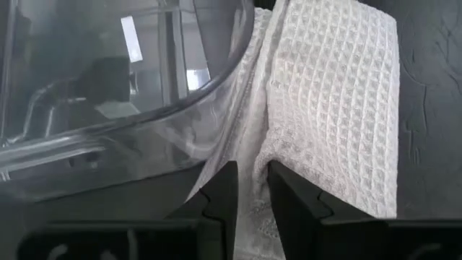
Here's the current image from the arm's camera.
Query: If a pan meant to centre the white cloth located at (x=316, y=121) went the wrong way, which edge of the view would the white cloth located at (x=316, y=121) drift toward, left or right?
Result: Right.
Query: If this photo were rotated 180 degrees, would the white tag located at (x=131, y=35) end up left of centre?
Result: No.
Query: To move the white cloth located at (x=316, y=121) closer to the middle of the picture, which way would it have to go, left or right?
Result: Left.
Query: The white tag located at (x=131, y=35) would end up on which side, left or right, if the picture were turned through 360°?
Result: Left.
